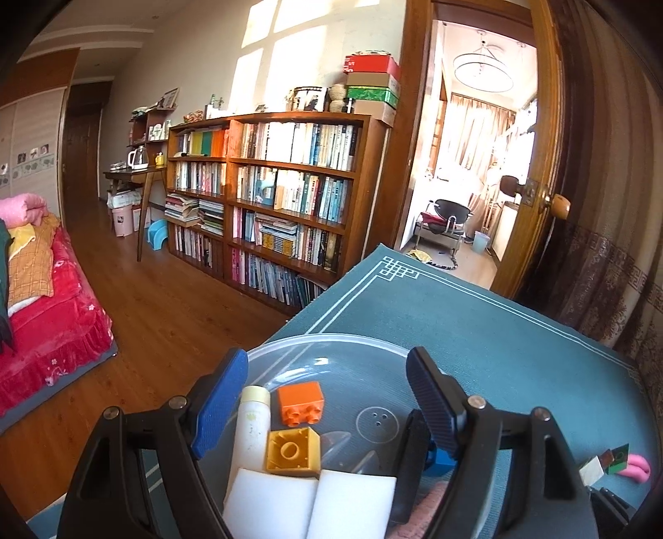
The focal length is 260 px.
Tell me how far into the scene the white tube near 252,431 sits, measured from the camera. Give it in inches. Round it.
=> 6 in from the camera.
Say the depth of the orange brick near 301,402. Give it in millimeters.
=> About 166 mm.
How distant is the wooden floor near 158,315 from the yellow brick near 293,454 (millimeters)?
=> Around 1451 mm, point to point.
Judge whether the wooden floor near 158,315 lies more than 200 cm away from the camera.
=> no
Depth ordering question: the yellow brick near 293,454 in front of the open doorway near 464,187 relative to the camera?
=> yes
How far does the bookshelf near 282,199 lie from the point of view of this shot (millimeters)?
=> About 1252 mm.
